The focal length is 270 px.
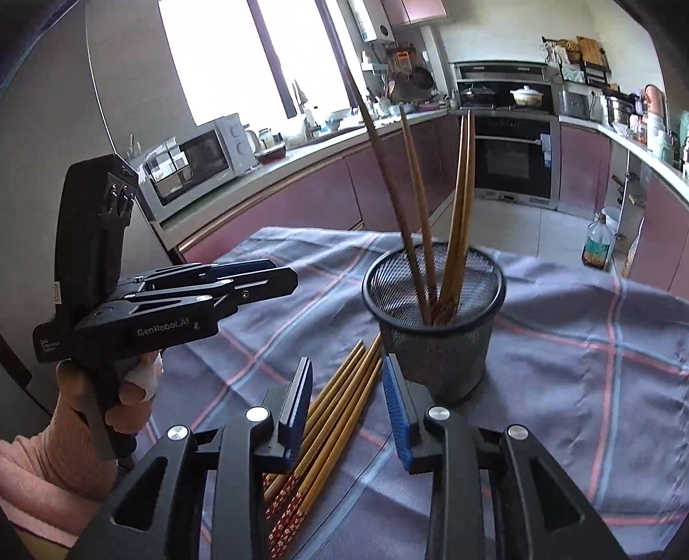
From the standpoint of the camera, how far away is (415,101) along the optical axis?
74.44 inches

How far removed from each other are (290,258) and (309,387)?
0.331 m

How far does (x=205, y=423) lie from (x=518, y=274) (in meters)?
0.366

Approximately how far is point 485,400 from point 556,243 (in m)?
1.749

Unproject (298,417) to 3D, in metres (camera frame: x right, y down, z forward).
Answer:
(-0.016, 0.047, 0.082)

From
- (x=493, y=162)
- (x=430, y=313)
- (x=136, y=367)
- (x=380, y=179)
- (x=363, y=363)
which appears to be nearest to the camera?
(x=136, y=367)

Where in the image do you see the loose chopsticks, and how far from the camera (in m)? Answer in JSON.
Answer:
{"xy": [340, 402], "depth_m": 0.198}

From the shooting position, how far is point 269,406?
0.084 metres

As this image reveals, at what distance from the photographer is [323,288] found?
33.6cm

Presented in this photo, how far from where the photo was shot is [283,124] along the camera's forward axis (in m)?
1.323

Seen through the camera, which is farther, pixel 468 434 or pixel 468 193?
pixel 468 193

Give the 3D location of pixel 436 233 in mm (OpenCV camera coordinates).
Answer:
(623, -325, 1735)

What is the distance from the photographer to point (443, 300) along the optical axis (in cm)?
17.3

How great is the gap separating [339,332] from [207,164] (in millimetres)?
825

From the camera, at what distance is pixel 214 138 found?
2.474 ft

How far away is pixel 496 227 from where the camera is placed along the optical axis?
64.11 inches

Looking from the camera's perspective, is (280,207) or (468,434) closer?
(468,434)

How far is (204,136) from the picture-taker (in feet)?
2.377
